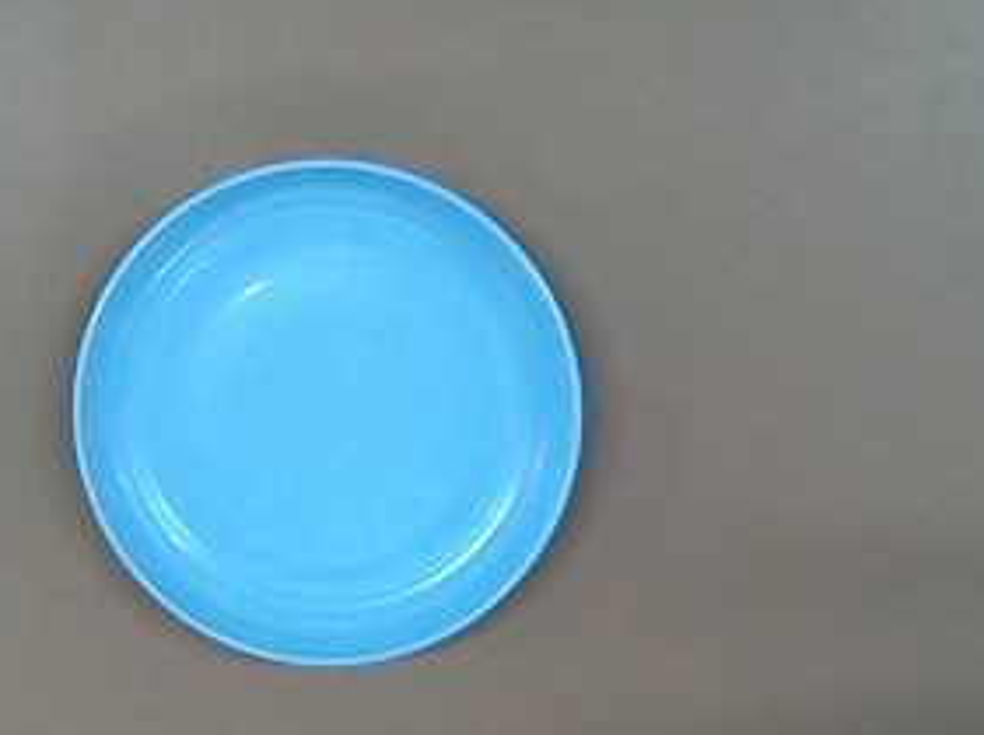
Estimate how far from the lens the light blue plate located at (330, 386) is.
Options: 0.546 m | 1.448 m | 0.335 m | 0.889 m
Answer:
0.546 m
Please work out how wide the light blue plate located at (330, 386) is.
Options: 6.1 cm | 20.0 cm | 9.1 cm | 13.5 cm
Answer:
20.0 cm
